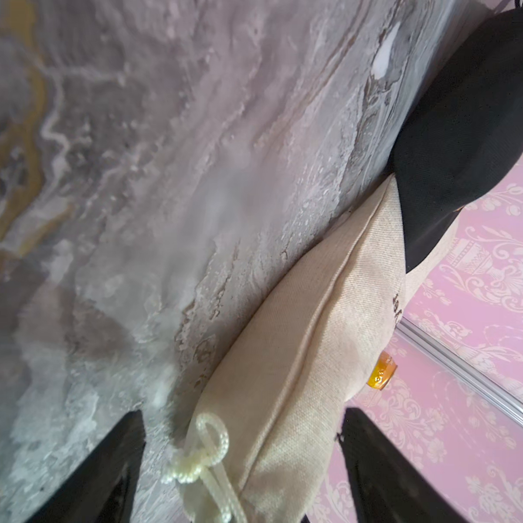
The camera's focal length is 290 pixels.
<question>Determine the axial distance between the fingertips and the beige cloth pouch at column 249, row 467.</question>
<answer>~0.010 meters</answer>
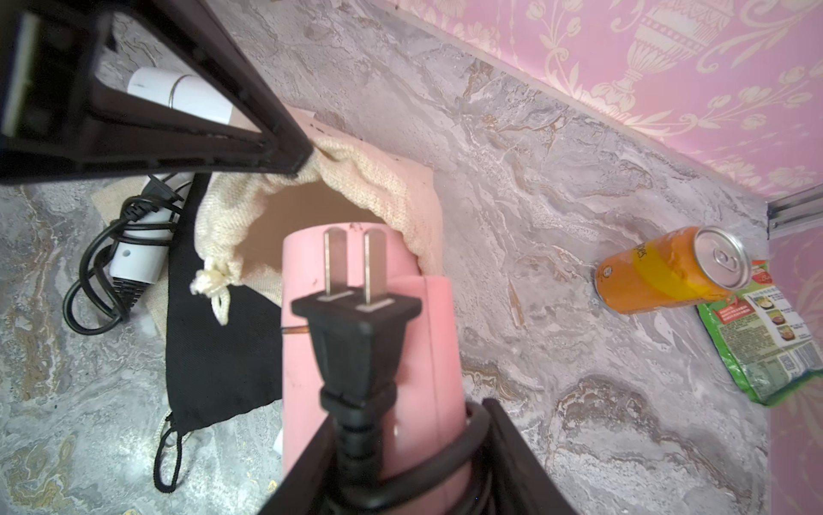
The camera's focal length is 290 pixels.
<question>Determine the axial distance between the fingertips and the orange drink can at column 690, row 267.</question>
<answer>~0.153 meters</answer>
